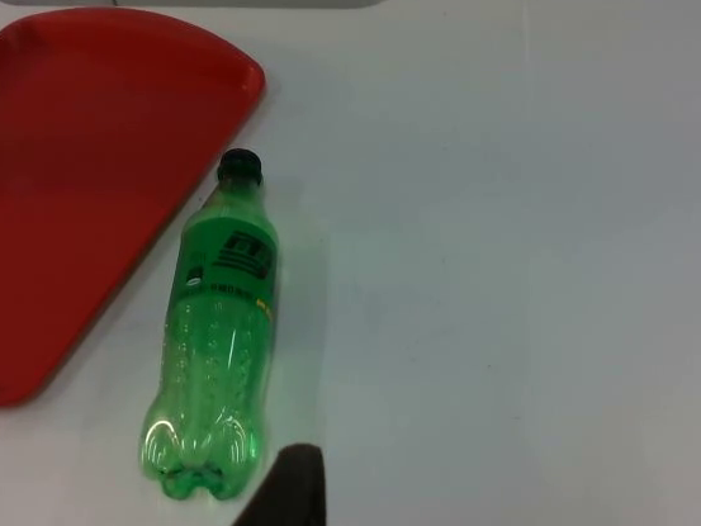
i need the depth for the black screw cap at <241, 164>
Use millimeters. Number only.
539
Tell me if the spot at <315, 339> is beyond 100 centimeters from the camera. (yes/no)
no
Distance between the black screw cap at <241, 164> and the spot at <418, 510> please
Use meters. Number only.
0.265
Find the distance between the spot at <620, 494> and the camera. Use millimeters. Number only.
403
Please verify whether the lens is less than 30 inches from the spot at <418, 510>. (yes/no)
yes
